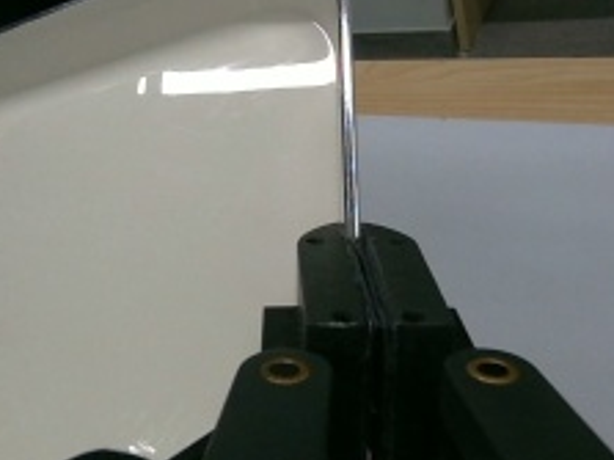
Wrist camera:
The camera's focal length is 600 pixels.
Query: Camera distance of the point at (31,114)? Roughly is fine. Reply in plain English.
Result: Approximately 19 centimeters.
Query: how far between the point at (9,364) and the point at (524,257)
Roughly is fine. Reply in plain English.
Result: Roughly 22 centimeters in a straight line.
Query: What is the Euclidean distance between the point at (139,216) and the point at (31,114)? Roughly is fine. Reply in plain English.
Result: It's about 6 centimeters.
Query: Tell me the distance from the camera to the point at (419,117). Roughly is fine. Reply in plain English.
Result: Estimated at 41 centimeters.
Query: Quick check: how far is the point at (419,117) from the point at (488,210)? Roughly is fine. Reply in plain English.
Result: Somewhere around 12 centimeters.
